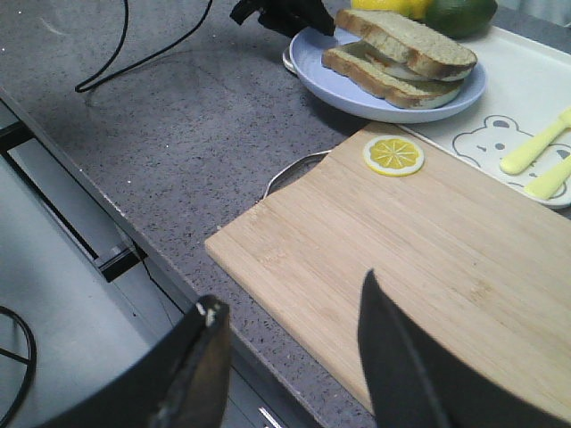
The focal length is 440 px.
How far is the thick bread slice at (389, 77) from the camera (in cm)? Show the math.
Real span ≈ 15.3 cm
Edges: (324, 51), (447, 101)
Span in the image = sqrt((447 - 324)^2 + (101 - 51)^2) = 133 px
Distance = focal length * real span / span in the image = 440 * 15.3 / 133 = 50.6 cm
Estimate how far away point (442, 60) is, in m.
0.461
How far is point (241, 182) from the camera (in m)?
0.437
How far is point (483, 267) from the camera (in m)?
0.346
